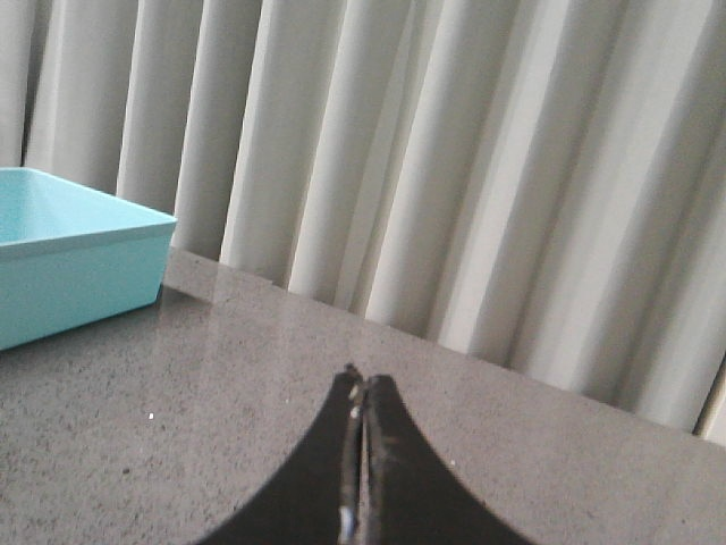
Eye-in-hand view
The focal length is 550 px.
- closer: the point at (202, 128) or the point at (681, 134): point at (681, 134)
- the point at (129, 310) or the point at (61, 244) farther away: point at (129, 310)
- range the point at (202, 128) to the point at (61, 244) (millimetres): 352
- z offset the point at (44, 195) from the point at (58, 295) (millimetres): 176
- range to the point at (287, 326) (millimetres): 649
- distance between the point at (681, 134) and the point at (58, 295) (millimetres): 626
